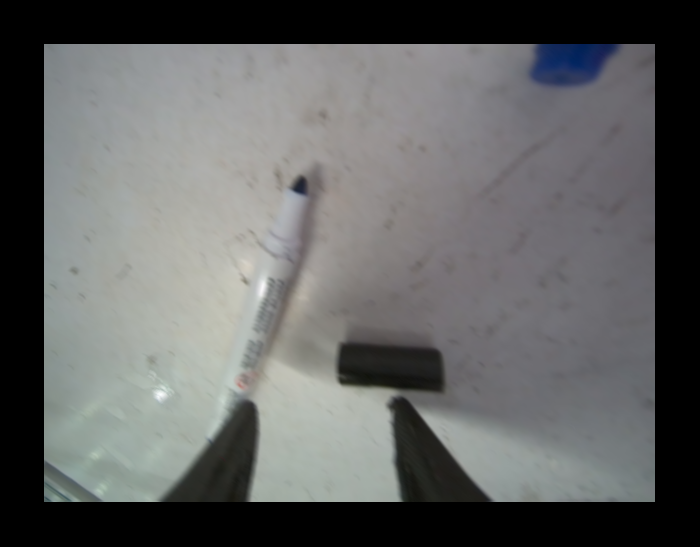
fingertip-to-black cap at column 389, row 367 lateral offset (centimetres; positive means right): 2.5
